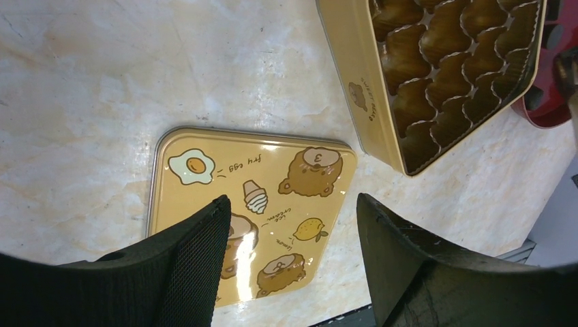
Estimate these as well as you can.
<question>gripper to the yellow cartoon lid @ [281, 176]: go left or go right?</question>
<answer>left</answer>
<question>In the approach direction, what's the distance between the fingertips and the yellow cartoon lid? (in centimeters)</question>
<answer>7.7 centimeters</answer>
